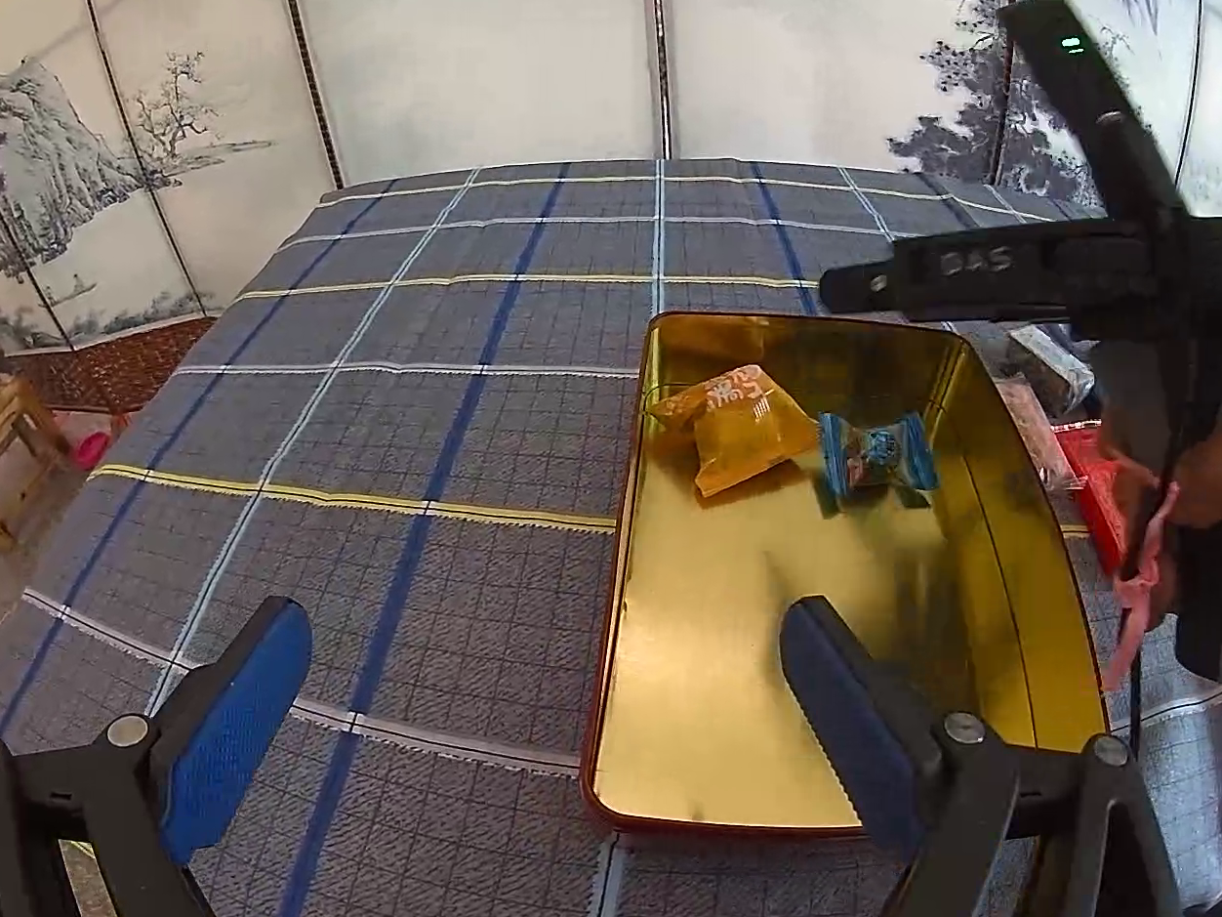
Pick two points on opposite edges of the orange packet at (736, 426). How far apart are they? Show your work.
Actual size ≈ 5.0 cm
Edges: (716, 376), (756, 476)
Size in the image = √((756 − 716)² + (476 − 376)²) = 108 px
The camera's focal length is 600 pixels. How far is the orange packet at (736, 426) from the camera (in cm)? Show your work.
Distance = focal length × actual size / size in the image = 600 × 5.0 / 108 = 27.8 cm
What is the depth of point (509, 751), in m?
0.196
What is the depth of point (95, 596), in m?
0.261
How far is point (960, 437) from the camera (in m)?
0.261
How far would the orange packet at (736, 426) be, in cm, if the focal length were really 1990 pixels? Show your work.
Distance = focal length × actual size / size in the image = 1990 × 5.0 / 108 = 92.1 cm
